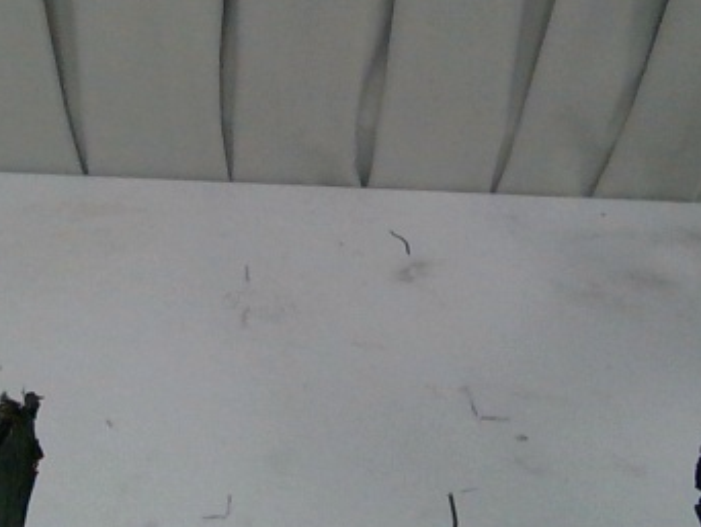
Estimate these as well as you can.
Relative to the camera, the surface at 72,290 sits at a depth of 55.2 cm.
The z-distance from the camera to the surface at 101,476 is 41.7 cm.
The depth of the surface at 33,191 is 65.8 cm.
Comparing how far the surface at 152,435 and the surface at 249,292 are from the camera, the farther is the surface at 249,292.
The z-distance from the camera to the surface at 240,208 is 66.0 cm.
